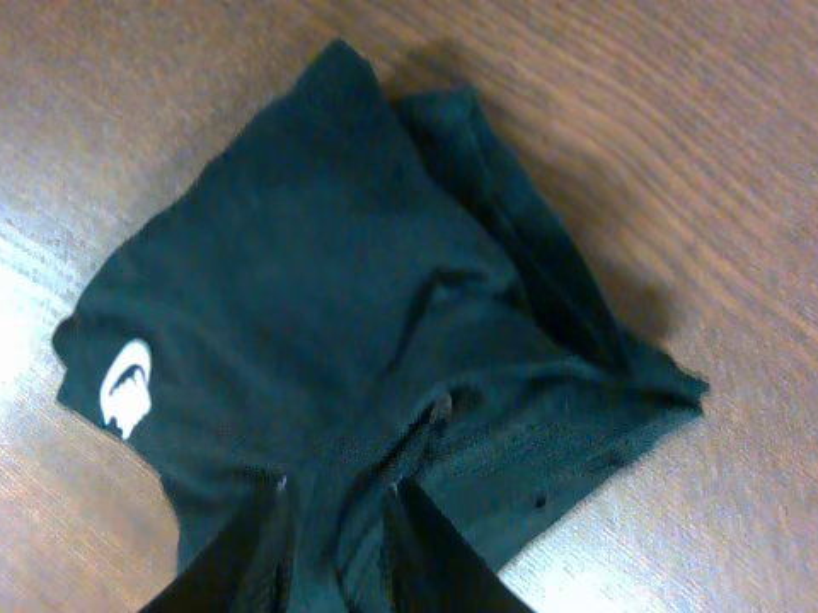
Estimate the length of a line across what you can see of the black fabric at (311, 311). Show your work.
True size ≈ 16.3 cm
Edge pixels: (203, 174), (507, 559)
Apparent size = √((507 − 203)² + (559 − 174)²) = 491 px
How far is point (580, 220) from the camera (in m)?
0.197
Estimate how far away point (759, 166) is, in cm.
18.5
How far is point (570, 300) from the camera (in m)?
0.165
